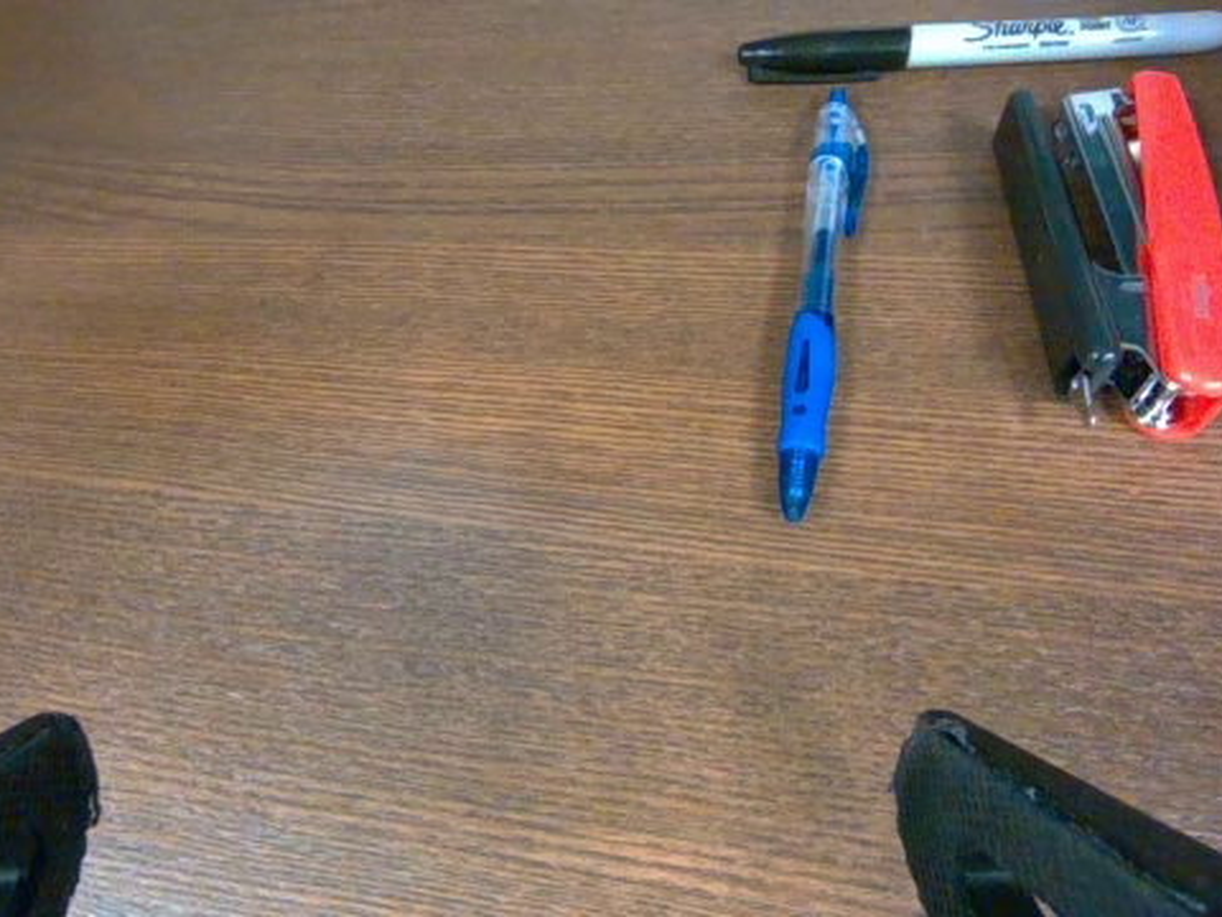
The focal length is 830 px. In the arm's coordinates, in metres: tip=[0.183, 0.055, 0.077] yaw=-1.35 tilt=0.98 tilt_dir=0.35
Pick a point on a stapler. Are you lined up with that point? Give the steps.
Stapler: at (1106, 174)
Going straight down, the gripper lands at: (584, 832)
Error right in the picture ~ 0.138 m
Error up in the picture ~ 0.146 m
Picture right, in the arm's axes = (cos(yaw), sin(yaw)) = (cos(-1.35), sin(-1.35)) = (0.219, -0.976)
Picture up, in the arm's axes = (-sin(yaw), cos(yaw)) = (0.976, 0.219)
Move = error right * picture right + error up * picture up = 0.138 * (0.219, -0.976) + 0.146 * (0.976, 0.219) = (0.173, -0.103) m
New position = tip + move = (0.183, 0.055) + (0.173, -0.103) = (0.356, -0.048) m
Distance to move = sqrt(0.173**2 + (-0.103)**2) = 0.201 m
Lined up (within 0.02 m)? 0.201 >= 0.02, so no
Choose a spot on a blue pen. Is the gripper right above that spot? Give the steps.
Blue pen: at (841, 161)
Going straight down, the gripper lands at: (584, 832)
Error right in the picture ~ 0.082 m
Error up in the picture ~ 0.172 m
Picture right, in the arm's axes = (cos(yaw), sin(yaw)) = (cos(-1.35), sin(-1.35)) = (0.219, -0.976)
Picture up, in the arm's axes = (-sin(yaw), cos(yaw)) = (0.976, 0.219)
Move = error right * picture right + error up * picture up = 0.082 * (0.219, -0.976) + 0.172 * (0.976, 0.219) = (0.186, -0.042) m
New position = tip + move = (0.183, 0.055) + (0.186, -0.042) = (0.369, 0.013) m
Distance to move = sqrt(0.186**2 + (-0.042)**2) = 0.191 m
Lined up (within 0.02 m)? 0.191 >= 0.02, so no
